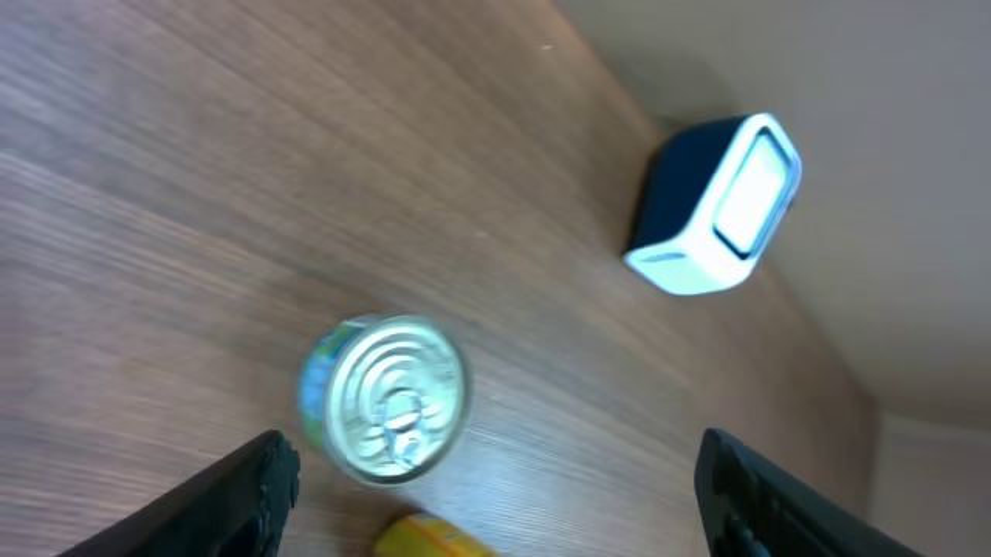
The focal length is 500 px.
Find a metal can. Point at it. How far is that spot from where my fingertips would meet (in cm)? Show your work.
Where the fingertips would meet: pixel (491, 457), depth ≈ 9.5 cm
Metal can: pixel (387, 378), depth ≈ 21.9 cm
Ahead = object depth - fingertip depth = 21.9 - 9.5 = 12.4 cm
Right of the fingertips ≈ -4.7 cm
Down from the fingertips ≈ 1.0 cm
Straight-line distance = √(ahead² + right² + down²) = √(12.4² + (-4.7)² + 1.0²) = 13.3 cm
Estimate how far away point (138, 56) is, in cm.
18.9
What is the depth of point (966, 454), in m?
0.79
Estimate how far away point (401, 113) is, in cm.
26.1
